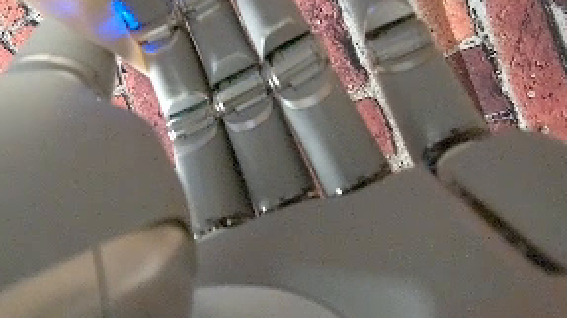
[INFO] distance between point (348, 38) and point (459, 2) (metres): 0.130
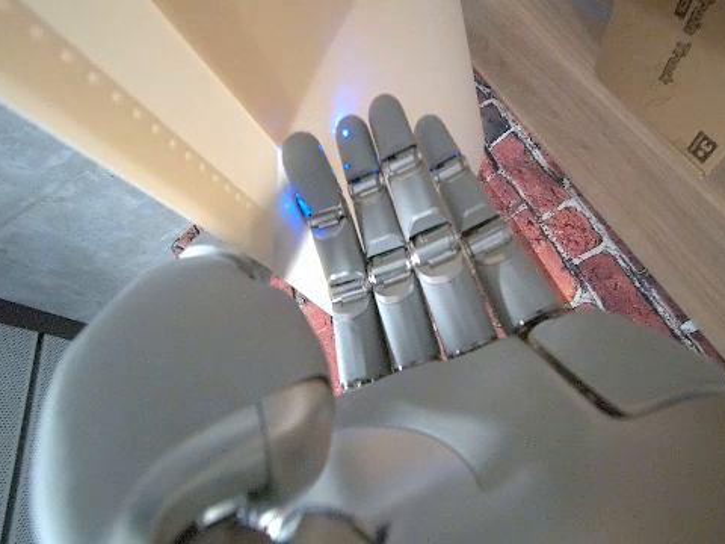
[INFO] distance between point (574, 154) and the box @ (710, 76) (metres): 0.331
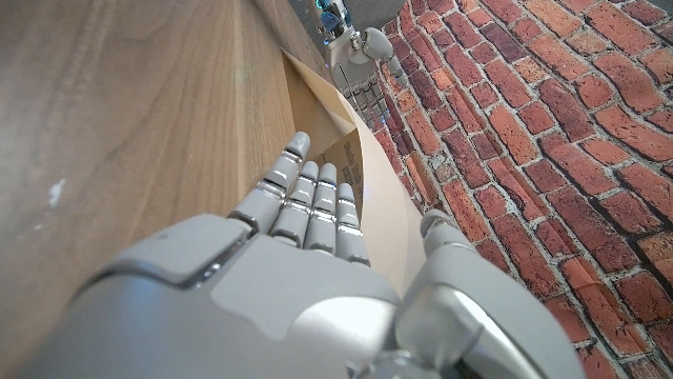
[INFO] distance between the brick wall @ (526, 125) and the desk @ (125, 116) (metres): 0.853
